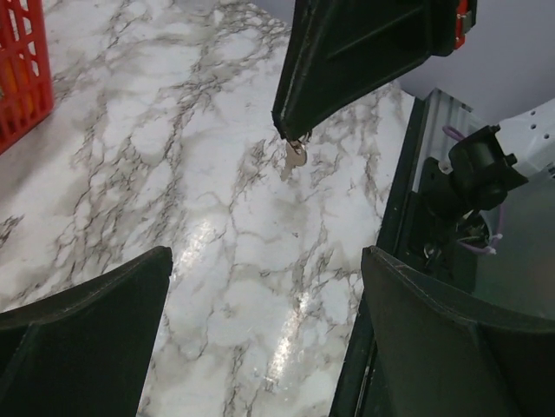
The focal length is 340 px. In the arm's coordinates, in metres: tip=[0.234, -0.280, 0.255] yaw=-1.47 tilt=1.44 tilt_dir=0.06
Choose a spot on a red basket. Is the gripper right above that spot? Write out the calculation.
Red basket: at (26, 82)
Spot straight below the gripper: (205, 350)
Error right in the picture ~ -0.216 m
Error up in the picture ~ 0.231 m
Picture right, in the arm's axes = (cos(yaw), sin(yaw)) = (cos(-1.47), sin(-1.47)) = (0.101, -0.995)
Picture up, in the arm's axes = (-sin(yaw), cos(yaw)) = (0.995, 0.101)
Move = error right * picture right + error up * picture up = -0.216 * (0.101, -0.995) + 0.231 * (0.995, 0.101) = (0.208, 0.238) m
Target = tip + move = (0.234, -0.280) + (0.208, 0.238) = (0.442, -0.042) m
Length of the move = sqrt(0.208**2 + 0.238**2) = 0.316 m
Lined up (within 0.02 m)? 0.316 >= 0.02, so no
